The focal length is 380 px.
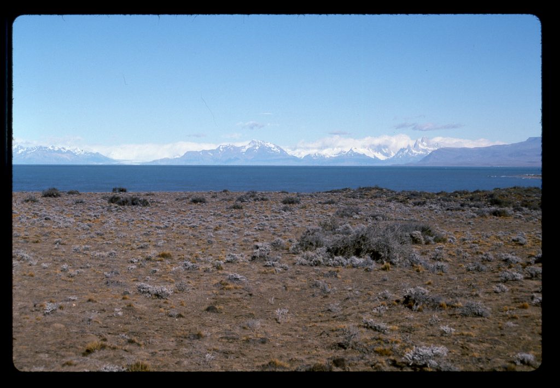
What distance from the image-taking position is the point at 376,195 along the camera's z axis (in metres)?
34.4

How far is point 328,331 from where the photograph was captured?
583 cm

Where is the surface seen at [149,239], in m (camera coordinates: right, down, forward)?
(-4.87, 1.70, 14.20)

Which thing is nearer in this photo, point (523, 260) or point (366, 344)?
point (366, 344)

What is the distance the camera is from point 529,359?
14.1ft

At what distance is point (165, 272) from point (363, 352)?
6153 mm

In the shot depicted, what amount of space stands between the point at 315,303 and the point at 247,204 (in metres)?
20.4

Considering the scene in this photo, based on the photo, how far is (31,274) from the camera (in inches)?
349

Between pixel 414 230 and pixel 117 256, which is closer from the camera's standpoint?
pixel 117 256

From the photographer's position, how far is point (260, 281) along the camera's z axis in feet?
29.6

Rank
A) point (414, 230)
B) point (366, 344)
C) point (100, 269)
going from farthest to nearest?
point (414, 230), point (100, 269), point (366, 344)

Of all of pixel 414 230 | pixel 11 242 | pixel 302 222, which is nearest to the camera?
pixel 11 242

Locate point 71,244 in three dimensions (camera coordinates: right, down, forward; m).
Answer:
(-7.05, 1.71, 12.93)

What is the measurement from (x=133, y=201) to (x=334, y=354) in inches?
962

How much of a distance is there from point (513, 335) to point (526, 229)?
1366 cm

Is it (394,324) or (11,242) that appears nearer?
(11,242)

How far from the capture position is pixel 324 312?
268 inches

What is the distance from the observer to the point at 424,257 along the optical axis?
11219mm

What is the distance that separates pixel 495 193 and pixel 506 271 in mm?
25118

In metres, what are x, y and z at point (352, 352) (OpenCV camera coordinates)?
(0.94, 2.06, 4.97)

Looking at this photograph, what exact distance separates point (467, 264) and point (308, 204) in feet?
58.9

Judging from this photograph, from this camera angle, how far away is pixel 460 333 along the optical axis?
552 centimetres

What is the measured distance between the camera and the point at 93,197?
3048cm
